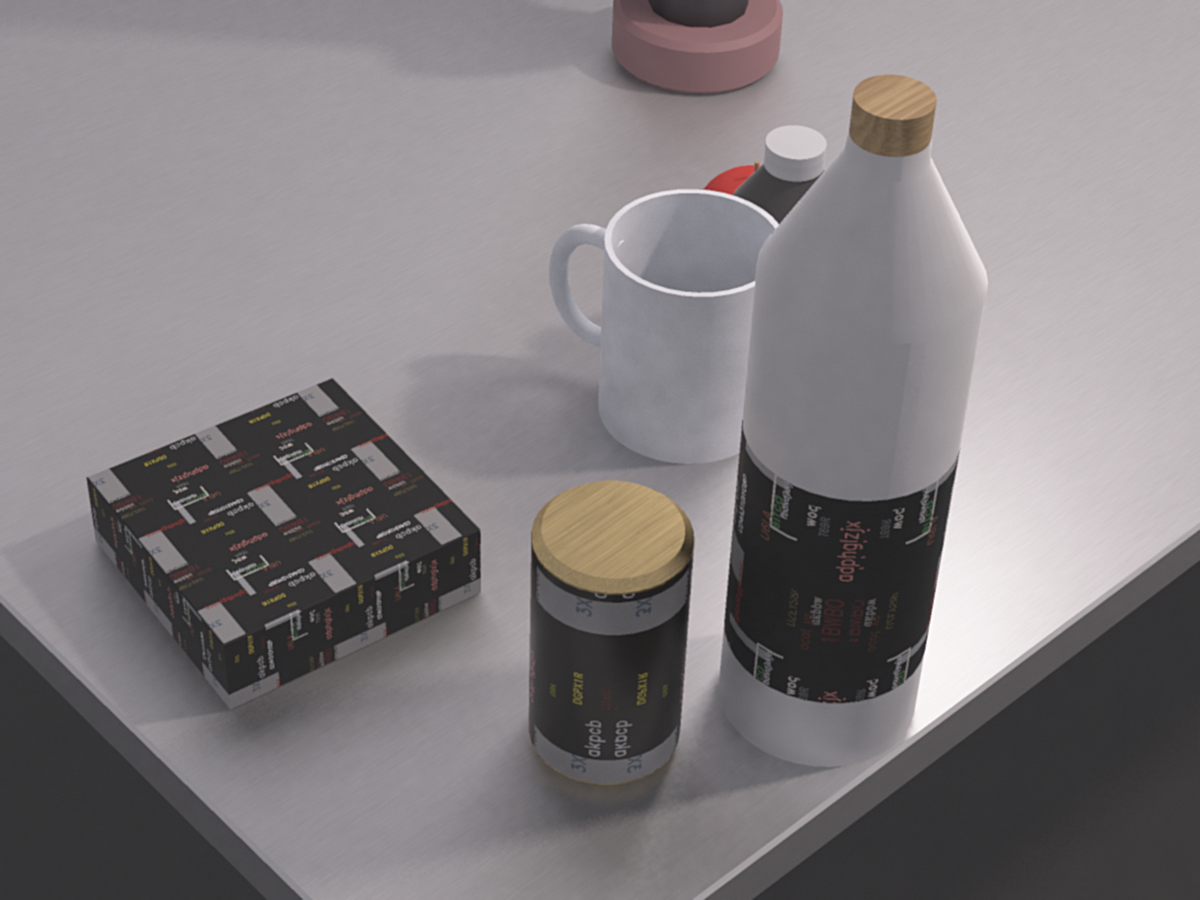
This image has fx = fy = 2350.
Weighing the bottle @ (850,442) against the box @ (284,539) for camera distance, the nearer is the bottle.
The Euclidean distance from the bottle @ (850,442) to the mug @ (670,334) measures 231 millimeters.
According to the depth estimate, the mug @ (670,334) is 1110 millimeters from the camera.
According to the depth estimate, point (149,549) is 1044 millimeters from the camera.
